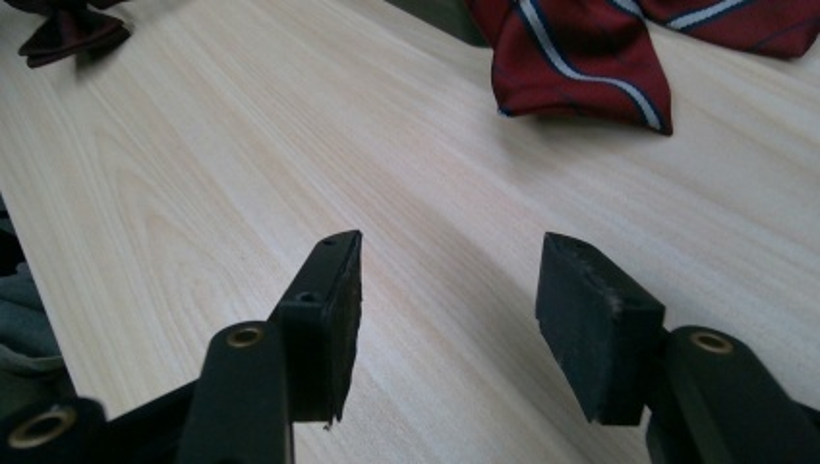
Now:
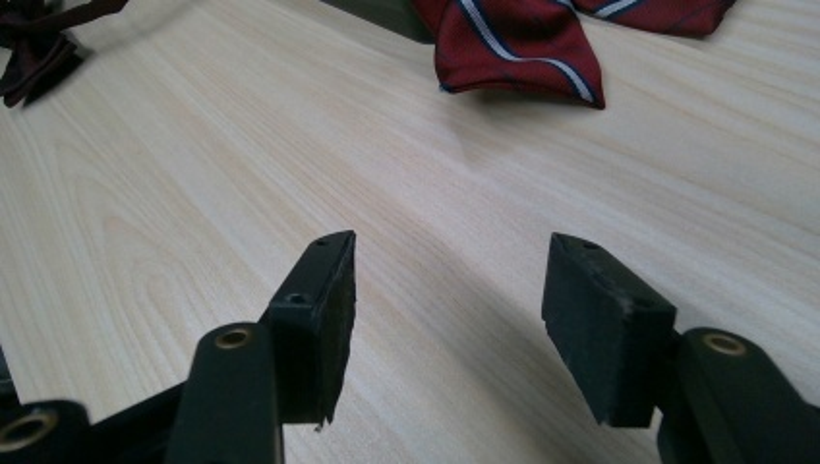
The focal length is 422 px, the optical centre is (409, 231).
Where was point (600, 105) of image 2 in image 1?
[667, 132]
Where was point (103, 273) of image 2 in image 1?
[148, 273]
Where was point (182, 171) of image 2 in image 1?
[223, 171]
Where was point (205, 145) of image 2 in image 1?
[245, 146]
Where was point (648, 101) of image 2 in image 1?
[721, 130]
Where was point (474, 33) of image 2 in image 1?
[535, 47]
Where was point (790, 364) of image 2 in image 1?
out of view
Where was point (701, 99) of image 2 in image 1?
[781, 132]
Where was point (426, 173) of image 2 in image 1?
[476, 193]
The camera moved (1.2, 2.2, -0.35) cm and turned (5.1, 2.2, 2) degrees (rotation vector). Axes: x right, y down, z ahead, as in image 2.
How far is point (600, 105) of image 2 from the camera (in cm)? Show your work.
Match in image 1: (667, 132)
Lens distortion: small
Without the rotation = (667, 132) rotated by (-5.1, -2.2, -2) degrees = (638, 164)
Disparity in y = 164 - 105 = 59 px
Pixels from centre = 164 - 231 = -67 px
Depth = (focal length * move down - pixels from centre * move ahead) / disparity = (422 * 2.2 - (-67) * (-0.35)) / 59 = (928.4 - 23.45) / 59 = 904.95 / 59 = 15.3 cm
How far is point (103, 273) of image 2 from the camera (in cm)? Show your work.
Match in image 1: (148, 273)
Lens distortion: small
Without the rotation = (148, 273) rotated by (-5.1, -2.2, -2) degrees = (123, 323)
Disparity in y = 323 - 273 = 50 px
Pixels from centre = 323 - 231 = 92 px
Depth = (focal length * move down - pixels from centre * move ahead) / disparity = (422 * 2.2 - 92 * (-0.35)) / 50 = (928.4 - (-32.2)) / 50 = 960.6 / 50 = 19.2 cm
